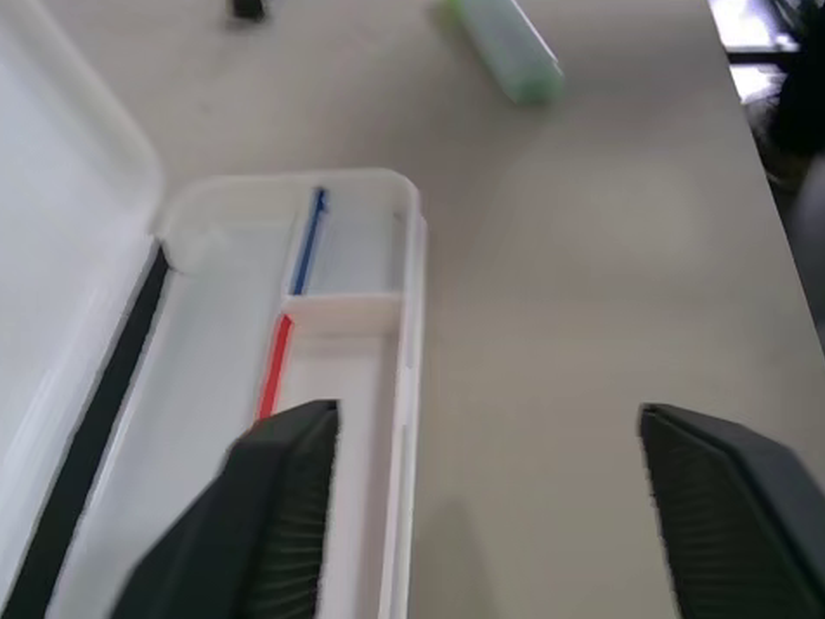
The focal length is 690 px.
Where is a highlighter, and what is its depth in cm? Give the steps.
Pixel: (501, 28)
Edge pixels: (472, 44), (520, 10)
Apparent span = sqrt((520 - 472)^2 + (44 - 10)^2) = 59 px
True span ≈ 2.5 cm
Distance = focal length * true span / apparent span = 690 * 2.5 / 59 = 29.2 cm
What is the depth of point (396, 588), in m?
0.150
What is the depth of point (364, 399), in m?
0.188
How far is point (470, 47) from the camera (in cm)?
31.7
